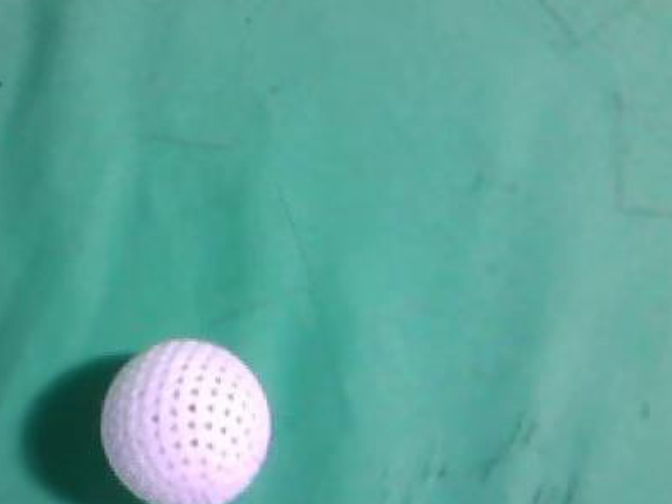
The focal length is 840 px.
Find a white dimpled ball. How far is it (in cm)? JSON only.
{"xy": [187, 424], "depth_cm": 19.0}
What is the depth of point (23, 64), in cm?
23.3
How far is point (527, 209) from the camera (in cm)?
22.7
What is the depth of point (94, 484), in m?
0.224
